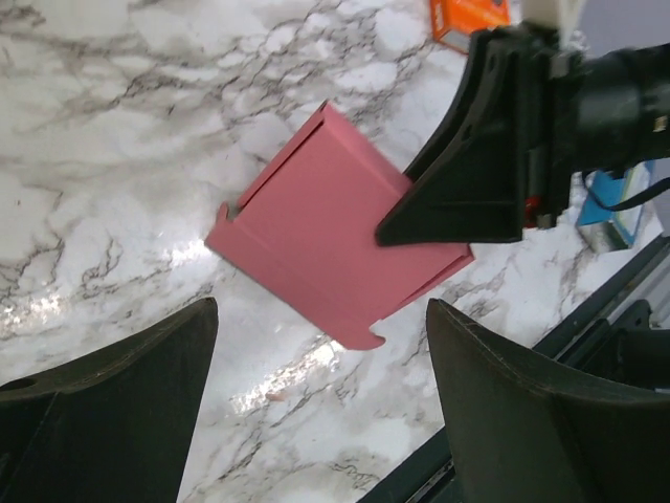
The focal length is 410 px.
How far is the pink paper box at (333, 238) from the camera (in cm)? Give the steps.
Actual span ≈ 12.4 cm
Edges: (265, 169), (401, 306)
Span in the image = √((401 − 265)² + (306 − 169)²) = 193 px
Distance = focal length × actual span / span in the image = 410 × 12.4 / 193 = 26.3 cm
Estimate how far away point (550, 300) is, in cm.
42.8
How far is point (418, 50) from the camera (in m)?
0.40
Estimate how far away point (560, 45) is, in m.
0.18
